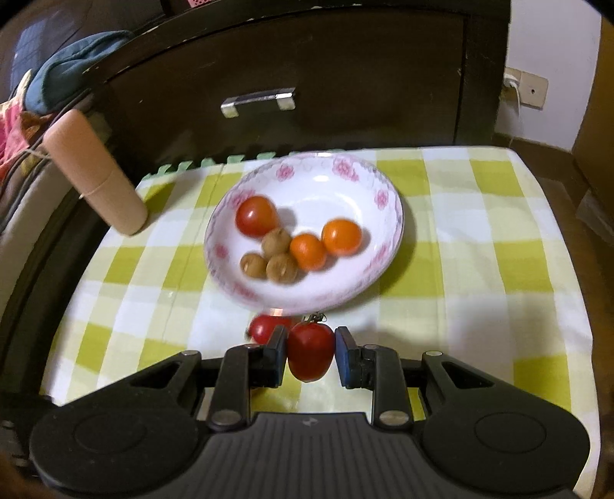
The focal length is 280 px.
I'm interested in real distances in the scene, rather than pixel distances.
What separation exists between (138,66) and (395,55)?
0.31 metres

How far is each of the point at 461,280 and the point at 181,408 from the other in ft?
0.74

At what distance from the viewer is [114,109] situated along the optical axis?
0.31 metres

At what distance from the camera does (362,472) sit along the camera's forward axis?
0.04 meters

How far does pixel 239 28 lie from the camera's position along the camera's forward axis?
21.4 centimetres

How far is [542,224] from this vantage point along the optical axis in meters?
0.21

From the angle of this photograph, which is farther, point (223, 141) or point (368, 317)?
point (223, 141)

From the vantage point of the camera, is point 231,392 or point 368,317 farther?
point 368,317

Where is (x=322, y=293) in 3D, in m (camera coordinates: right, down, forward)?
(0.011, 0.022, 0.229)

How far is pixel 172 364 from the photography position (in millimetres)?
80

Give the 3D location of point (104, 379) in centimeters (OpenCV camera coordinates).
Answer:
(-21.8, 12.1, 23.0)

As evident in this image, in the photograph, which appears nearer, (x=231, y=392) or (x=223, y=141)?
(x=231, y=392)

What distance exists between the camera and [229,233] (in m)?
0.28

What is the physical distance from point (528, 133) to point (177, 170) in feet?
2.75

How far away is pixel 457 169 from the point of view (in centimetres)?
27.3

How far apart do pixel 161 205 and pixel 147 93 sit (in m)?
0.17

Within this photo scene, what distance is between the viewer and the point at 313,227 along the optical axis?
27.2 centimetres

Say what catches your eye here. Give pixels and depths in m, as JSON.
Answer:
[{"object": "red tomato", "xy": [311, 355], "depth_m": 0.130}, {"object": "flowered white plate", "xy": [307, 184], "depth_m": 0.298}, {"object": "pink ribbed cylinder", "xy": [96, 173], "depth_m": 0.246}, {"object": "metal handle", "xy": [259, 101], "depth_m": 0.277}]
